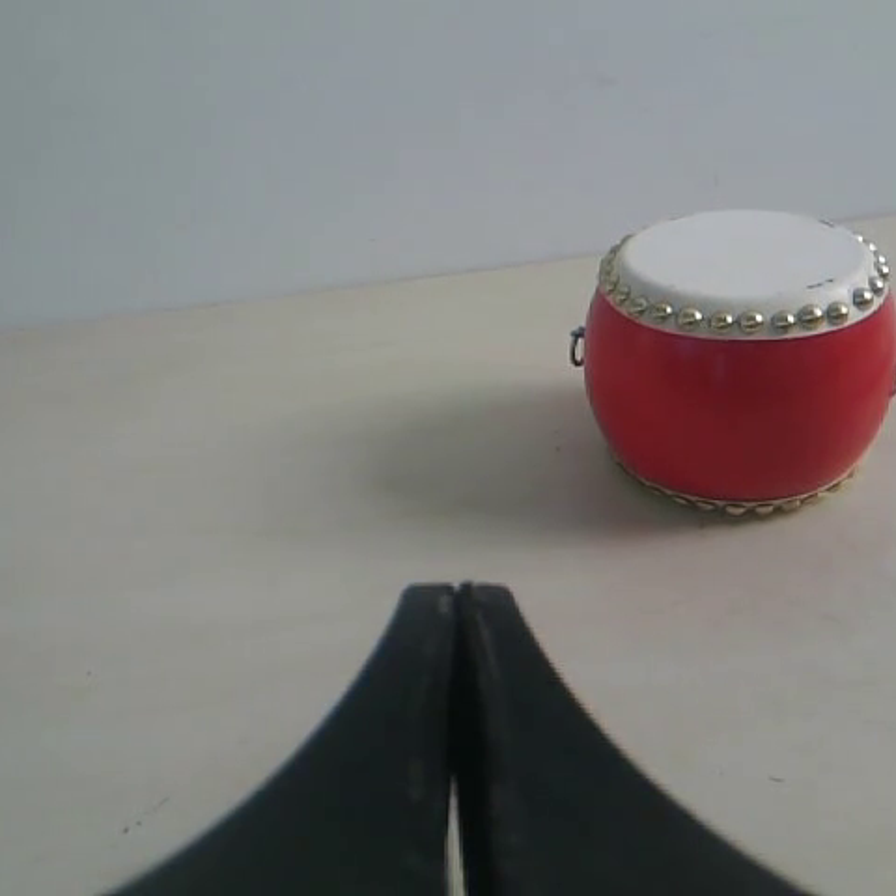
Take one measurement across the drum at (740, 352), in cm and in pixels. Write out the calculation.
Actual span ≈ 14.4 cm
Edge pixels: (704, 213), (781, 509)
Span in the image = √((781 − 704)² + (509 − 213)²) = 306 px
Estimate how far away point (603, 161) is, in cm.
65.0
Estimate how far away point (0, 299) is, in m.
0.676
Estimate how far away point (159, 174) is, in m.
0.633
